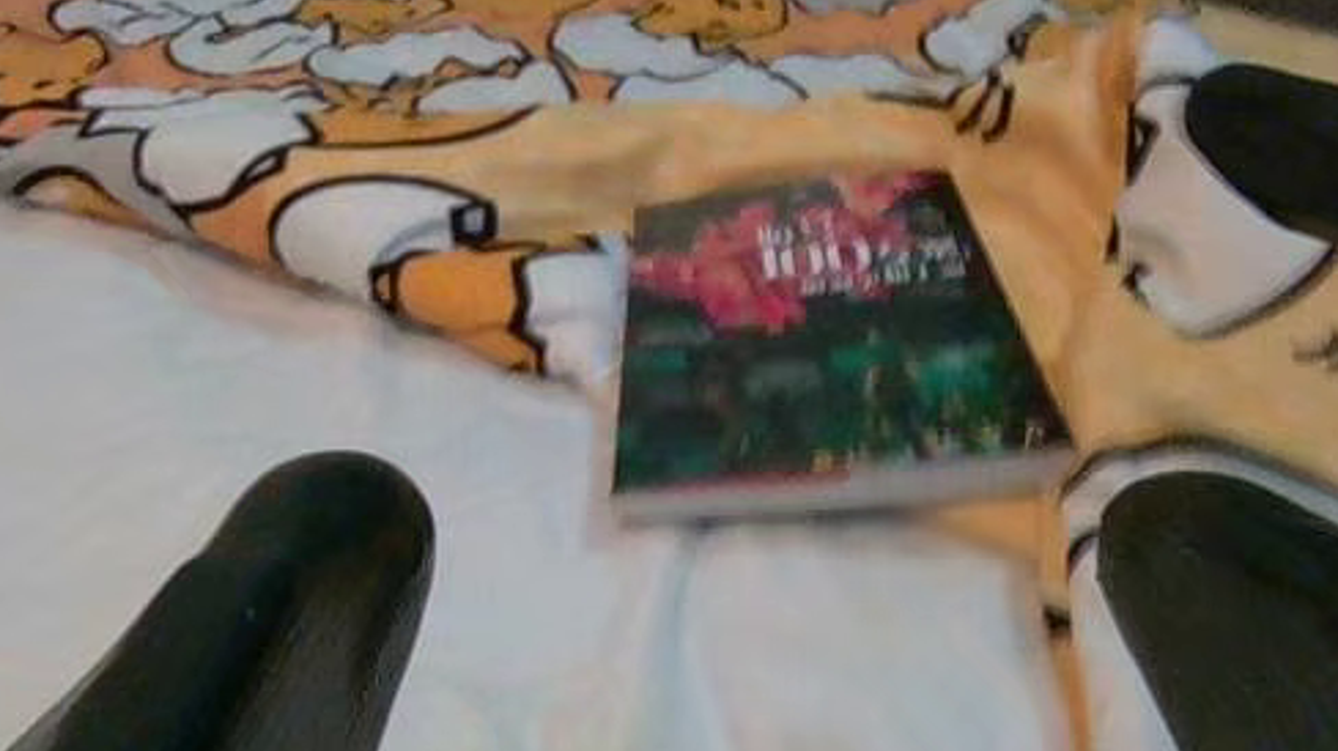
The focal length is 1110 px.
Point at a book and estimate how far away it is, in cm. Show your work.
Position in the image: (823, 357)
Edges: (624, 359), (1017, 329)
Apparent span = sqrt((1017 - 624)^2 + (359 - 329)^2) = 394 px
Actual span ≈ 13.7 cm
Depth = focal length * actual span / apparent span = 1110 * 13.7 / 394 = 38.6 cm
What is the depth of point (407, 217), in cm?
44.8
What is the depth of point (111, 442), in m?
0.392
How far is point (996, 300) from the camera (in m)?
0.396
